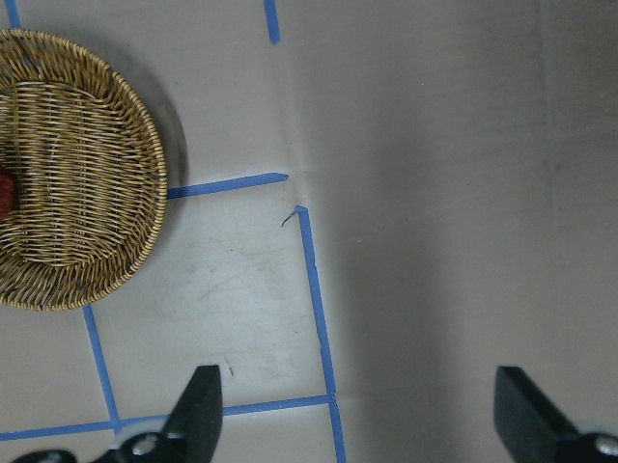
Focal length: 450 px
Looking through the camera, the spot at pixel [578, 308] is about four hundred forty-three millimetres away.
The picture puts the spot at pixel [136, 310] at a depth of four hundred fifty-seven millimetres.
In camera coordinates, the spot at pixel [53, 292] has a depth of four hundred thirty millimetres.
The spot at pixel [43, 386] is at a depth of four hundred seventy-five millimetres.
